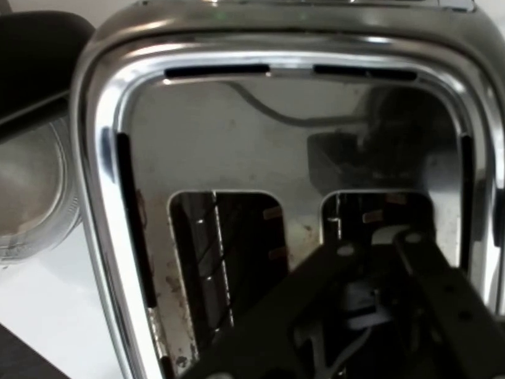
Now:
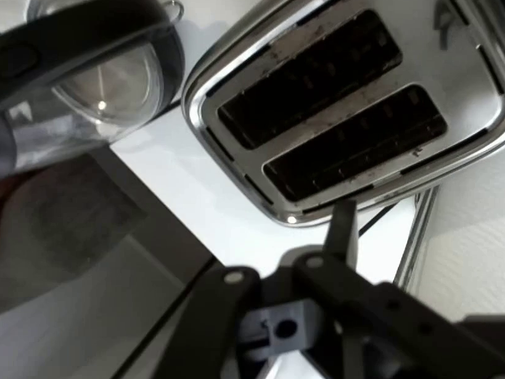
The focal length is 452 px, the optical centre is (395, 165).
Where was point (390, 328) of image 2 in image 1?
on the gripper
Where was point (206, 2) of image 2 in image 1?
hidden
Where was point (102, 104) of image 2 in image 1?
out of view
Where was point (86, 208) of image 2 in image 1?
out of view
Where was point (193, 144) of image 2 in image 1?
hidden
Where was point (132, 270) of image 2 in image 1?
out of view
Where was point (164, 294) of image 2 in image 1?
out of view
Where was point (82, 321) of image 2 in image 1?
out of view
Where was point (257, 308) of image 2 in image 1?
on the gripper
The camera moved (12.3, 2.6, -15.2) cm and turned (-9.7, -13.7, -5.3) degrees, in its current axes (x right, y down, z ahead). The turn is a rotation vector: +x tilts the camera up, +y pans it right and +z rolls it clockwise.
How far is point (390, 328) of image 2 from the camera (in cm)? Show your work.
In image 1: it moves with the camera, so can't triangulate
Estimated depth ~ 8.5 cm
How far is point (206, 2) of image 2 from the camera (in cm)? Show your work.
In image 1: hidden, so can't triangulate
Estimated depth ~ 46.9 cm
